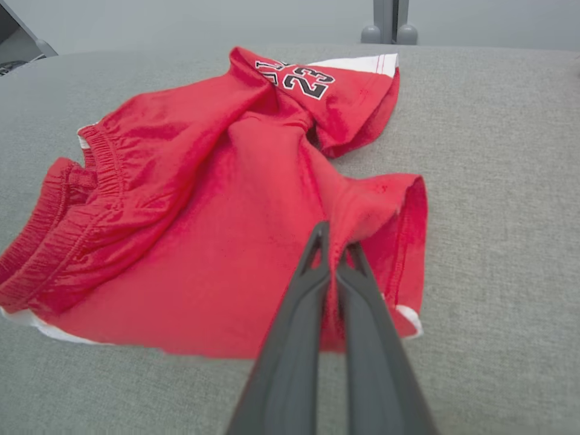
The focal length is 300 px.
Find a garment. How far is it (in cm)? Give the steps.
Pixel: (150, 258)
Opposite edges: (40, 195), (427, 210)
Size in pixels = sqrt((427 - 40)^2 + (210 - 195)^2) = 387 px
Actual size ≈ 27.0 cm
Distance from the camera = focal length * actual size / size in pixels = 300 * 27.0 / 387 = 20.9 cm
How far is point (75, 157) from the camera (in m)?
0.275
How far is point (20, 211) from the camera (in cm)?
24.9
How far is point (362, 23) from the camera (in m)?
0.574
